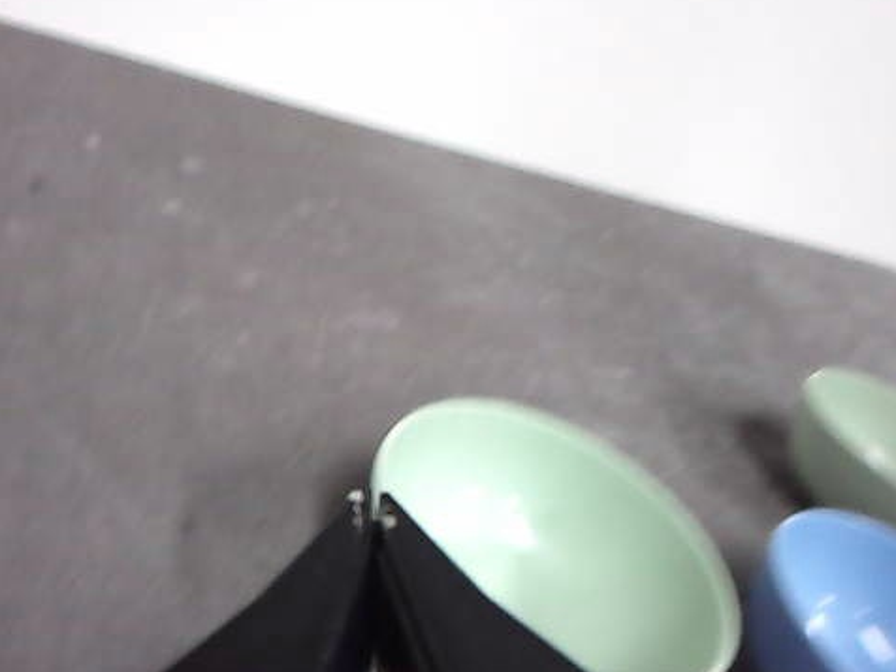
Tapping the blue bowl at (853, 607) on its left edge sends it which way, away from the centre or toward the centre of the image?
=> Away from the centre.
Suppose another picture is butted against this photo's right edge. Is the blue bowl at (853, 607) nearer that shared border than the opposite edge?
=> Yes.
